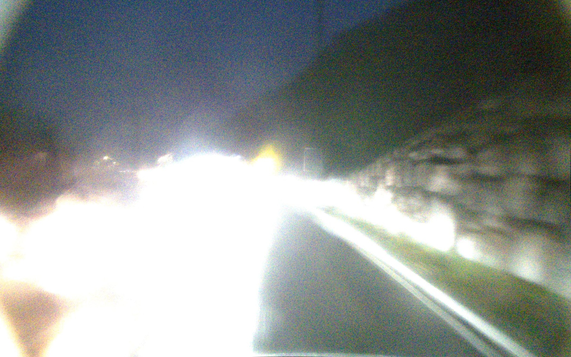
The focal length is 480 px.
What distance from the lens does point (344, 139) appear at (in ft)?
128

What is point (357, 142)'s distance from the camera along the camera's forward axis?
119 feet

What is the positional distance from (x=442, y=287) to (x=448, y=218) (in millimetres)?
2650

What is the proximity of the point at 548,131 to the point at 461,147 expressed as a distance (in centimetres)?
267

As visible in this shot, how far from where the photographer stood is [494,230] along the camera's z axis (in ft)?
23.7

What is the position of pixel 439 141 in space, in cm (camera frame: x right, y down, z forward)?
(304, -66, 980)

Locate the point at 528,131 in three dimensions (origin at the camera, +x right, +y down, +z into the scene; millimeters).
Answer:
(3210, -561, 6460)

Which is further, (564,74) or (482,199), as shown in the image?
(482,199)

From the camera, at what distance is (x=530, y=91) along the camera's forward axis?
640 centimetres

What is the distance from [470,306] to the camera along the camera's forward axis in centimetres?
561

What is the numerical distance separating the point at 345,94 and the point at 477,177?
100ft

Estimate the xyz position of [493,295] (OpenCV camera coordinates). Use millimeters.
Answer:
(2454, 1374, 5790)

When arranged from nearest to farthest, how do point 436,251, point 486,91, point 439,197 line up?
1. point 436,251
2. point 439,197
3. point 486,91

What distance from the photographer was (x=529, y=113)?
253 inches

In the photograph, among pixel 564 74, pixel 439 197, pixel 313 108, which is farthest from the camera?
pixel 313 108

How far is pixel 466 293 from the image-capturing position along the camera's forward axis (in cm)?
595

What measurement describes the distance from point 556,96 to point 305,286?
13.3ft

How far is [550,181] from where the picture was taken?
5.92 meters

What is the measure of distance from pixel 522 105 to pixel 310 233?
25.4 ft

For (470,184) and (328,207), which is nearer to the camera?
(470,184)

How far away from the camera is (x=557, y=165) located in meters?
5.75

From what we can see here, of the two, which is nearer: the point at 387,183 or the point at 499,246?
the point at 499,246

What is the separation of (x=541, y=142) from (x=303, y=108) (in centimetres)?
6342
